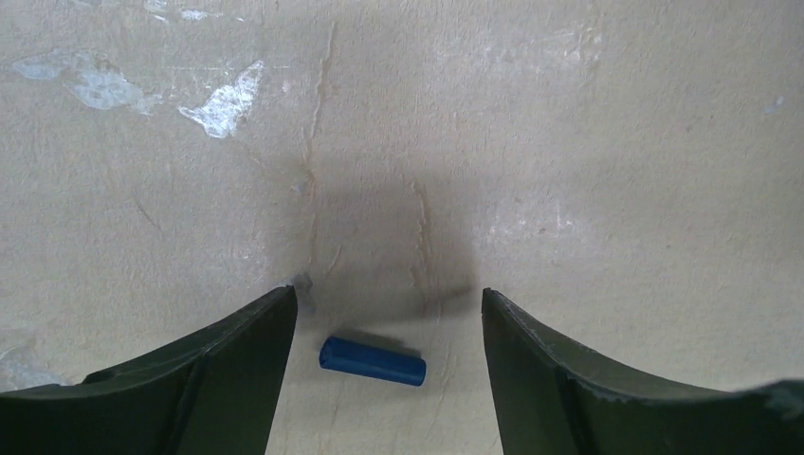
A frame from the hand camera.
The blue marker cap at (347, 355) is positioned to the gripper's left.
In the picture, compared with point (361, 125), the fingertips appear lower.
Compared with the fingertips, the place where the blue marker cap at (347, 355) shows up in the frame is lower.
